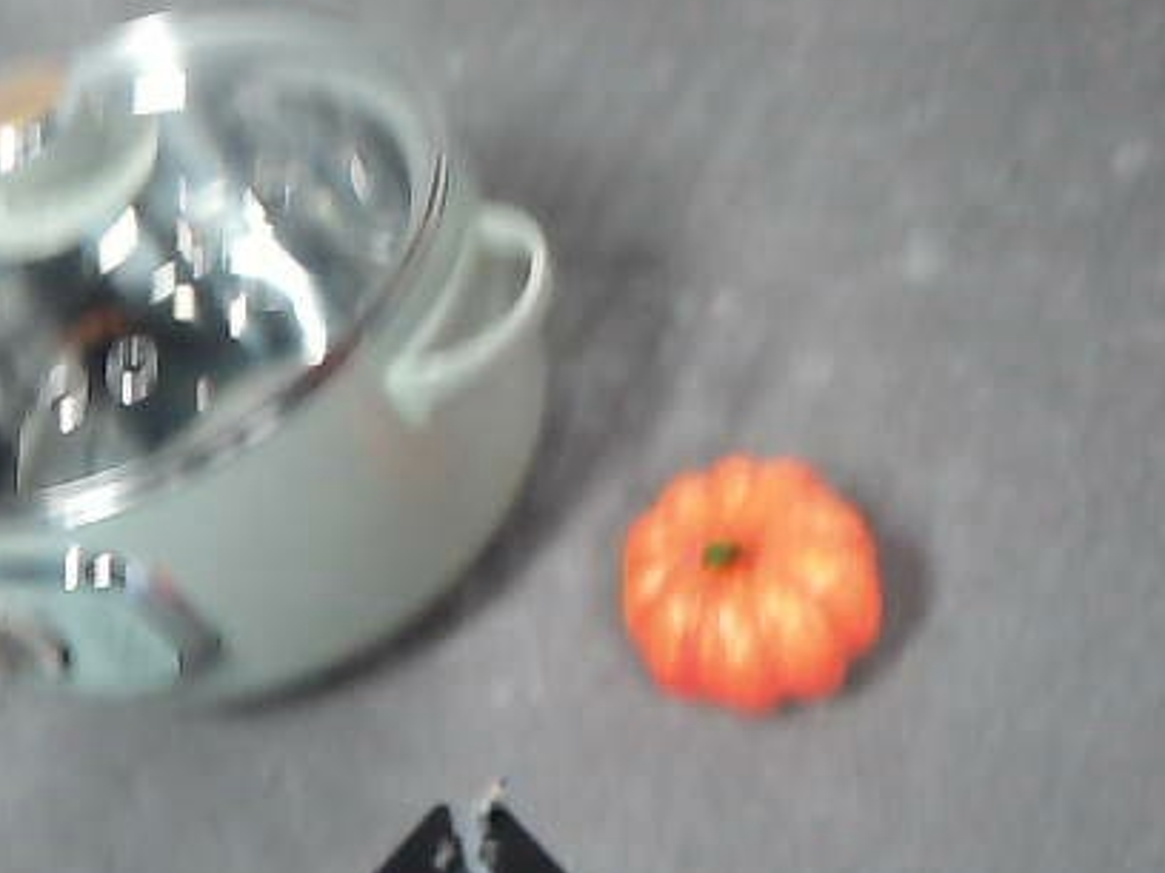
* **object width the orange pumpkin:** 8 centimetres
